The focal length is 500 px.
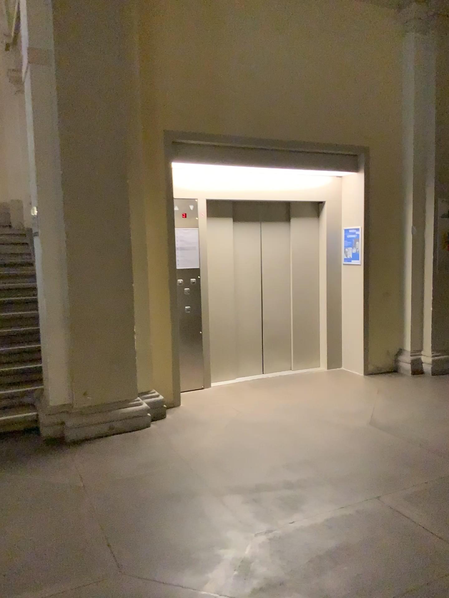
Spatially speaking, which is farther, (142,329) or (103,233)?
(142,329)

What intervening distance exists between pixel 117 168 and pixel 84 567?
3.03 metres

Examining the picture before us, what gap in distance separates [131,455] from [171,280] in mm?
1751

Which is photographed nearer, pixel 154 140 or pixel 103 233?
pixel 103 233

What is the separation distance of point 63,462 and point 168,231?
2.27 m

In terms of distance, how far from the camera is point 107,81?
4.14 meters

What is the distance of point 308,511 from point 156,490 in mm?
976

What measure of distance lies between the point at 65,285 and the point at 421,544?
3181mm

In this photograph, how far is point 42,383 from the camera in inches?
169

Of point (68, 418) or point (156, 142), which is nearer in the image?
point (68, 418)

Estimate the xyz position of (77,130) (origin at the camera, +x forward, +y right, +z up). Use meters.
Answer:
(4.07, -1.21, 1.36)

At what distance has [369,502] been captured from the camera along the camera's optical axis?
9.87 ft

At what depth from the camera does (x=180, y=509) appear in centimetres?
298

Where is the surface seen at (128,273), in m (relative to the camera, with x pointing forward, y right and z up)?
(4.36, -0.84, 0.21)

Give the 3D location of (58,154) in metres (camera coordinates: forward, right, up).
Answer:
(4.11, -1.37, 1.18)

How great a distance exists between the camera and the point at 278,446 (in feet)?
12.8

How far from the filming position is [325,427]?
4.25m

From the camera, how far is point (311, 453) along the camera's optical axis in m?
3.74

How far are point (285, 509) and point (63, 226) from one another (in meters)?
2.79

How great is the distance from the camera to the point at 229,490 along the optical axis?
3.19 metres

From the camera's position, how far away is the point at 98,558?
8.32 ft
